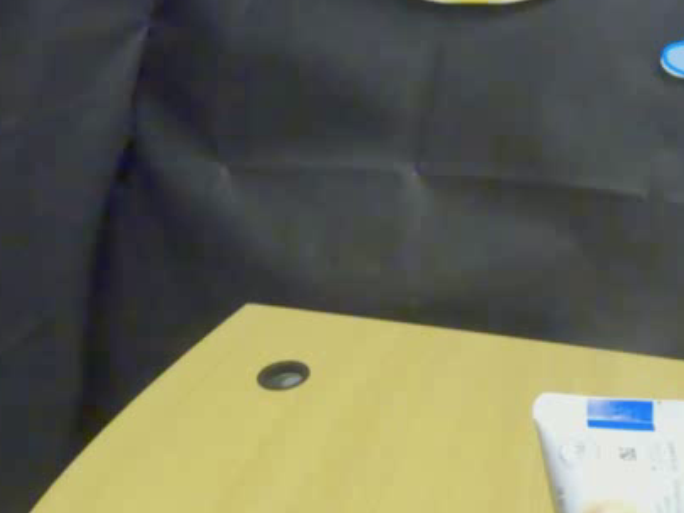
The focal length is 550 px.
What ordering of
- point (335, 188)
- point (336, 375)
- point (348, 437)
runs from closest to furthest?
1. point (348, 437)
2. point (336, 375)
3. point (335, 188)

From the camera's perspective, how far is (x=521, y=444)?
47.2 centimetres

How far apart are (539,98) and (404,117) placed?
20.2 cm

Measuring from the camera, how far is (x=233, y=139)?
966 mm

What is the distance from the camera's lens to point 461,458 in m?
0.465

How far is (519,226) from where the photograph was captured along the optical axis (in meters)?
0.779

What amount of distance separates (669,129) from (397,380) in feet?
1.721

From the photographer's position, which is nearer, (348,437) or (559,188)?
(348,437)

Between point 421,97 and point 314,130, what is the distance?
0.187 meters

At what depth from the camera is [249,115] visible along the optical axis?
939mm

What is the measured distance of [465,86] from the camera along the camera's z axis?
0.756 meters

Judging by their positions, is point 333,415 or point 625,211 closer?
point 333,415

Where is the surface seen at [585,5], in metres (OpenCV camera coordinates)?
(0.275, -0.419, 0.648)

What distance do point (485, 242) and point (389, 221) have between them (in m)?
0.161

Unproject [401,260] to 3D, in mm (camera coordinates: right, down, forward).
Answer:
(97, 9, 884)

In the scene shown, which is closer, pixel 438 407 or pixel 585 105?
pixel 438 407

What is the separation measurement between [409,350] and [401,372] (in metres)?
0.055

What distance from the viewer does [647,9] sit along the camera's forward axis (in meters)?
0.607

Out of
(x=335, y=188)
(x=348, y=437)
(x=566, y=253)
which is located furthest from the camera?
(x=335, y=188)

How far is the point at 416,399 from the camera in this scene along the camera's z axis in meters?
0.572

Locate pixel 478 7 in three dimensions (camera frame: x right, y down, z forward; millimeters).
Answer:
(142, -420, 719)

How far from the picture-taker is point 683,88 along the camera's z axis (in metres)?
0.613

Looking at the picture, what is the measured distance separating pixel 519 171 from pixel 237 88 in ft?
1.772
